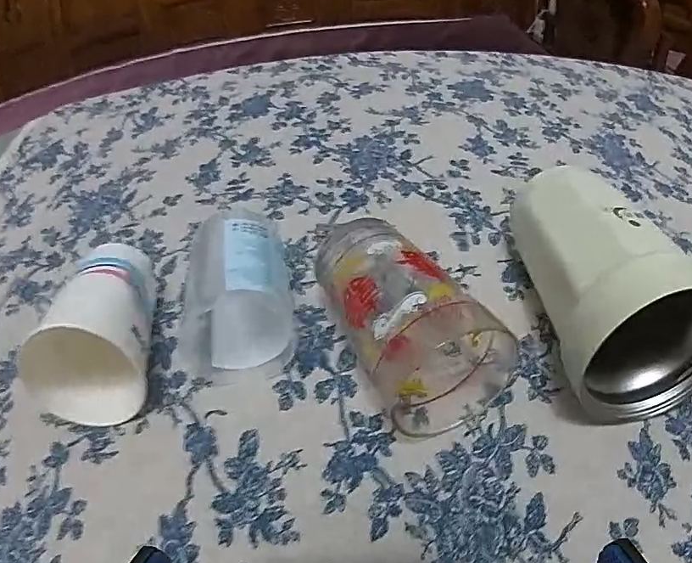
1. How far into the scene is the spot at (398, 405), counting from the camera, in inches? Round it. Format: JSON
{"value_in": 10}
2. Work out how far the spot at (245, 225) is from the camera's viewpoint. Answer in inches. Round it. Format: JSON
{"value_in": 11}
3. Which of the spot at (26, 267) and the spot at (573, 187) is the camera farther from? Format: JSON
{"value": "spot at (26, 267)"}
4. What distance separates the spot at (398, 405) from the spot at (573, 187), in inches? Round it. Format: JSON
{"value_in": 6}
5. Relative to the camera, is the spot at (117, 562) nearer than the spot at (438, 45)? Format: JSON
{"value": true}
6. Depth of the spot at (500, 32) from the viewer, in inches? Round it. Format: JSON
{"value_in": 42}
7. Checking: how far is the spot at (500, 32) from the spot at (26, 267), in inches? Round it. Format: JSON
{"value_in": 43}
